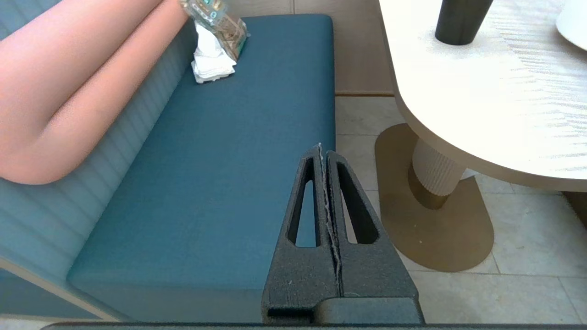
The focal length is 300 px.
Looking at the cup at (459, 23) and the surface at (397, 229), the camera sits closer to the cup at (459, 23).
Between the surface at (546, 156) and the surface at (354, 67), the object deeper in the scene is the surface at (354, 67).
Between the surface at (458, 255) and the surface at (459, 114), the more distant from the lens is the surface at (458, 255).
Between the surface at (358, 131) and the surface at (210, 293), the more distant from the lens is the surface at (358, 131).
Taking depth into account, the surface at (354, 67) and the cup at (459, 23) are 1.171 m apart.
